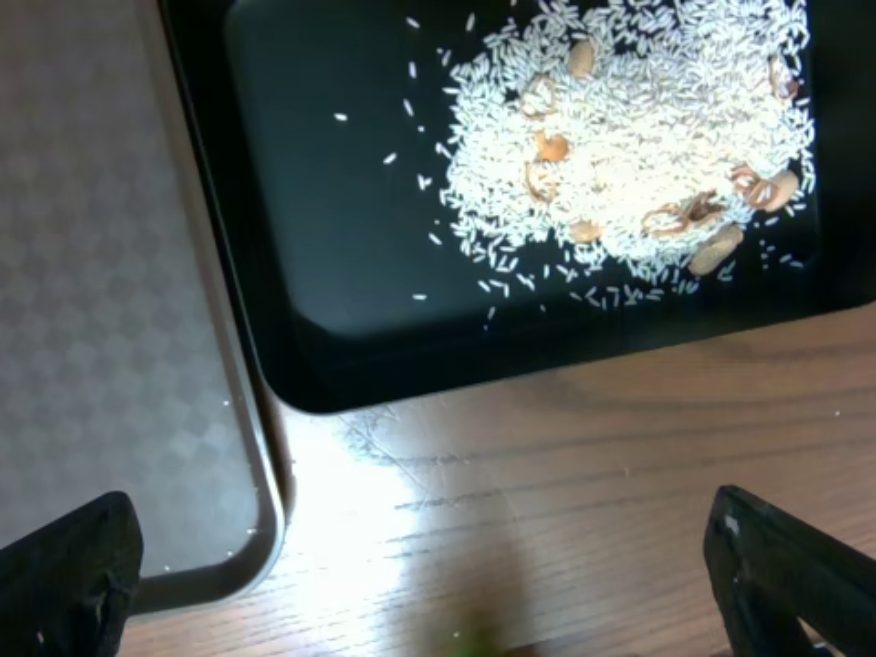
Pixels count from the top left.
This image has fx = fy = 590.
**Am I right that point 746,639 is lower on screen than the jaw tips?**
yes

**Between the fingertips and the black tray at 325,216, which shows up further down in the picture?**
the fingertips

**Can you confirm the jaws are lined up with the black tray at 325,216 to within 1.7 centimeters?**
no

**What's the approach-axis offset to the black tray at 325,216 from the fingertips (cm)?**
19.3 centimeters

